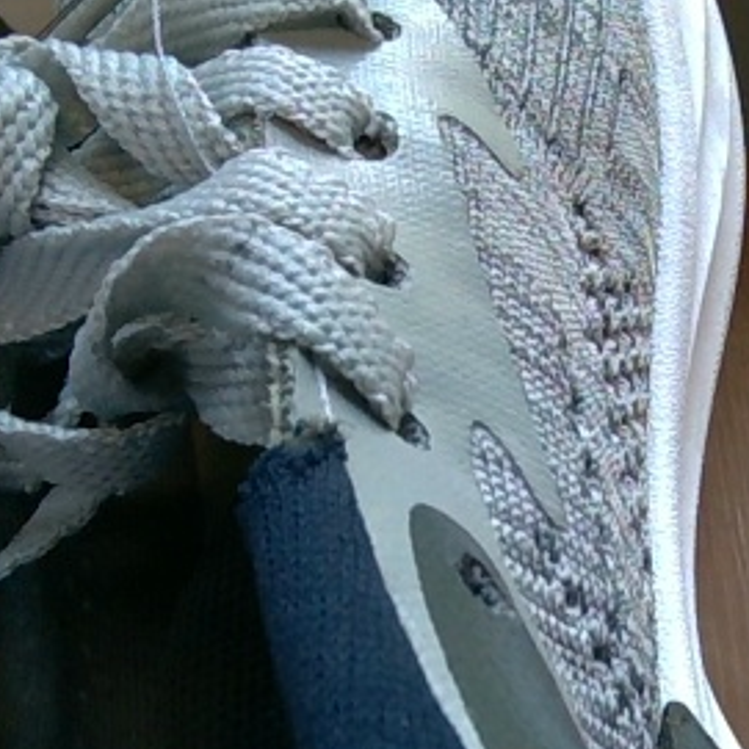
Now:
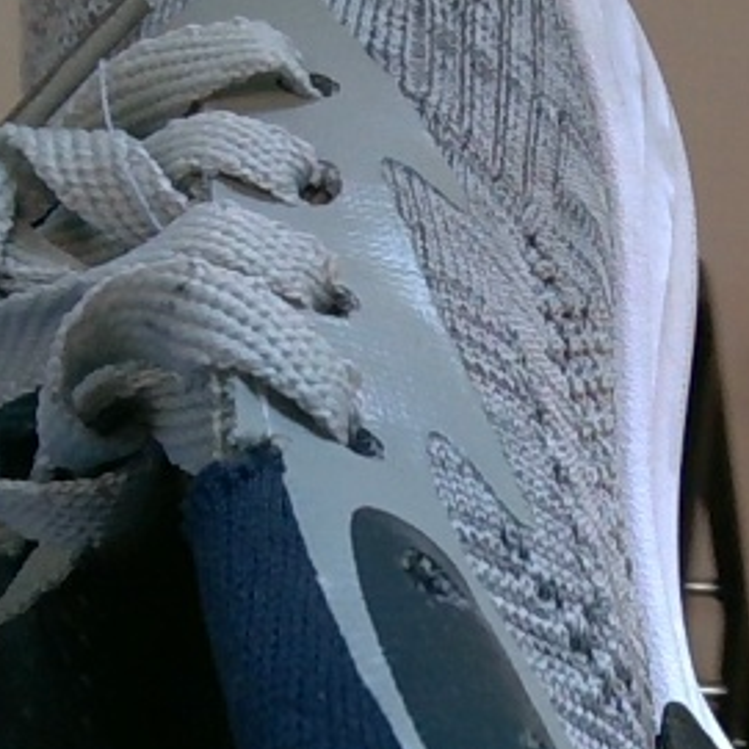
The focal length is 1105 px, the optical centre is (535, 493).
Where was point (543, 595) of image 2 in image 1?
moved
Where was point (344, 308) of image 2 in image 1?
moved
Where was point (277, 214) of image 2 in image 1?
moved
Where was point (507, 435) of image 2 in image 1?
moved
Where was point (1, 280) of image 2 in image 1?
moved
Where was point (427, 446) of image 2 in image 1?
moved
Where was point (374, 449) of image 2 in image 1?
moved
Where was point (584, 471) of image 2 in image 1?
moved
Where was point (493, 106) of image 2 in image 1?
moved
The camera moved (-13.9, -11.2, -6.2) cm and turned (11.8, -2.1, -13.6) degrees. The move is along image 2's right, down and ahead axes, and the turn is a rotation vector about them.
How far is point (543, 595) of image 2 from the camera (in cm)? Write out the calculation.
Match in image 1: it moved, so can't triangulate
Depth ≈ 8.0 cm
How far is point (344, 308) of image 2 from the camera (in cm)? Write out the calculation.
Match in image 1: it moved, so can't triangulate
Depth ≈ 8.1 cm
